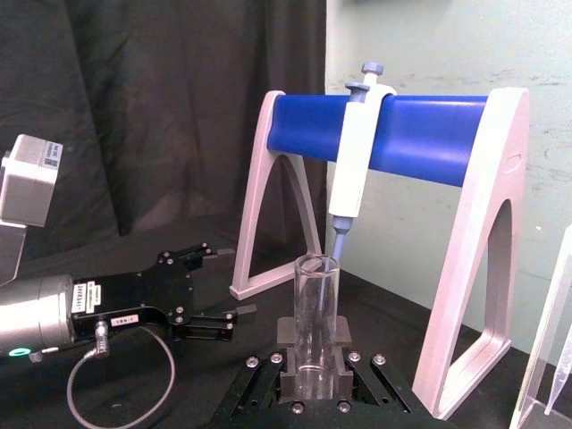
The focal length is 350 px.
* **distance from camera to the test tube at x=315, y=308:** 13.8 cm
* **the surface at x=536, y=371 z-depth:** 27.6 cm
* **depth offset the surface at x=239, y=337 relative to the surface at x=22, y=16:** -10.0 cm
